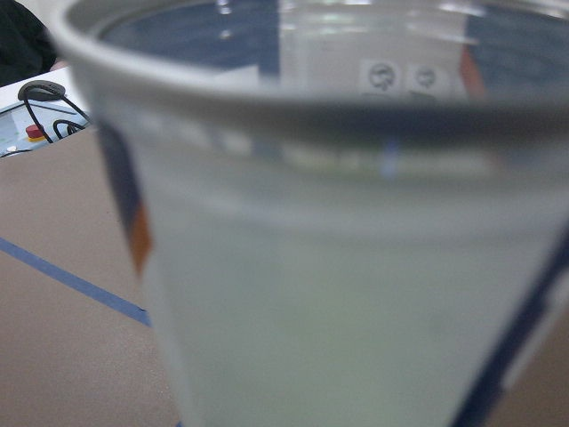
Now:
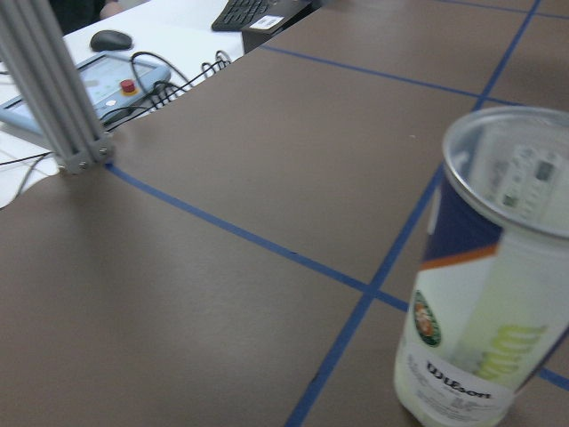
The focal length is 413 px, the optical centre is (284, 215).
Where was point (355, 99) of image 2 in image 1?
hidden
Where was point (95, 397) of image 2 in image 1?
out of view
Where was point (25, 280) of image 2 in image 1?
out of view
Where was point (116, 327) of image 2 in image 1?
out of view
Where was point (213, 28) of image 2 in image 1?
hidden
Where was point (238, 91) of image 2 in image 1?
hidden
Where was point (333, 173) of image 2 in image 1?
hidden
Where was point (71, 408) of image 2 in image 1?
out of view
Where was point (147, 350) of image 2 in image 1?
out of view
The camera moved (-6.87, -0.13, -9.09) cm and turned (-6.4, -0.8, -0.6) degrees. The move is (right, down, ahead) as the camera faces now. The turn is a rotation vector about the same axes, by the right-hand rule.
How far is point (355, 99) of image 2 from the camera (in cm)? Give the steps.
Same point in image 1: hidden, so can't triangulate
Depth ≈ 61.3 cm
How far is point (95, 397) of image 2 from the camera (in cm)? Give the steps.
Same point in image 1: out of view, so can't triangulate
Depth ≈ 29.1 cm
